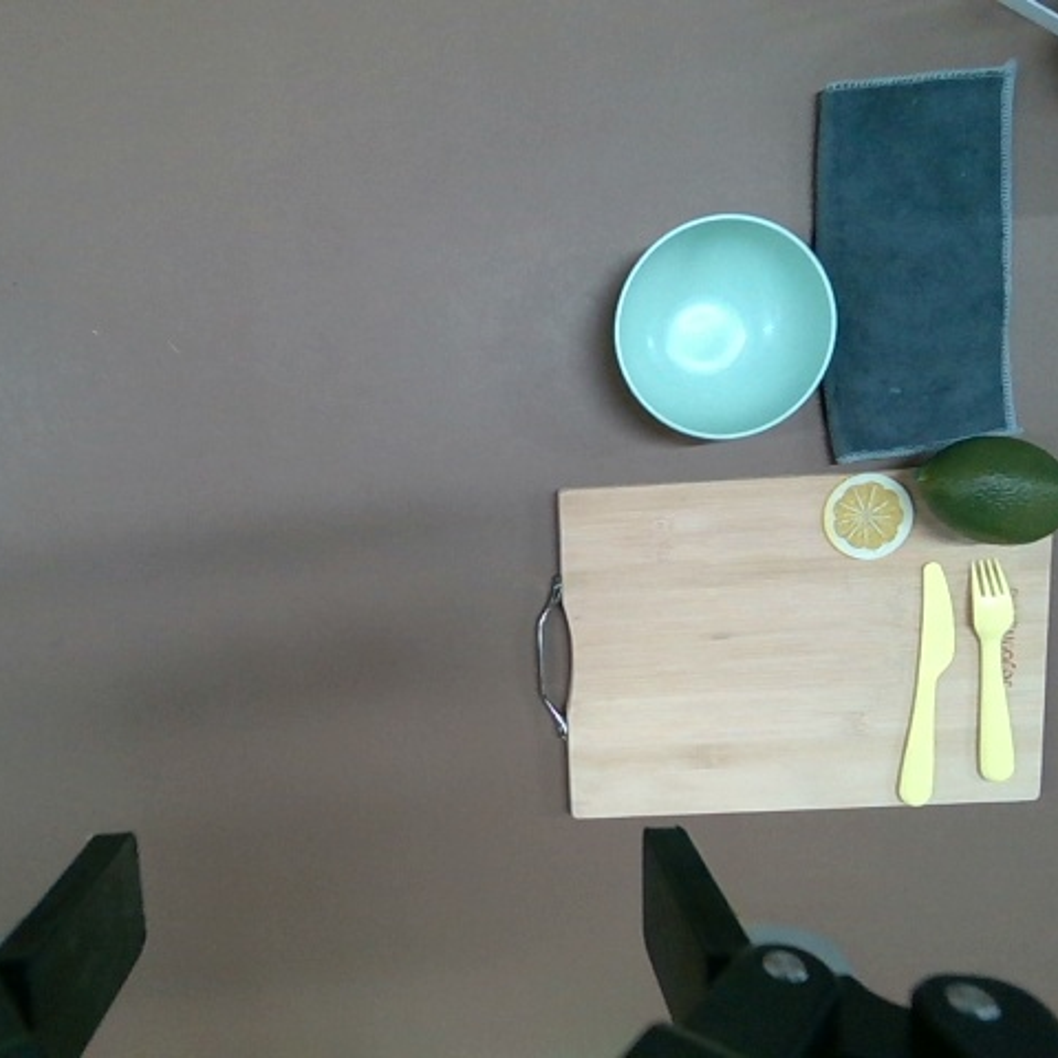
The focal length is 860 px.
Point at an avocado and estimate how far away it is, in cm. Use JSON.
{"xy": [997, 488], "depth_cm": 50.7}
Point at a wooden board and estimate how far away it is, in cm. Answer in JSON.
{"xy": [799, 642], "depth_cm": 58.5}
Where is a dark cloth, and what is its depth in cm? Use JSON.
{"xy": [918, 263], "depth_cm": 54.8}
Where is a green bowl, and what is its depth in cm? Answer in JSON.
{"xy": [728, 327], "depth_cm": 55.3}
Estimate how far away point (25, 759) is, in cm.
62.9
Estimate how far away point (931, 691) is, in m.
0.585
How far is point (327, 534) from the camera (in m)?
0.593
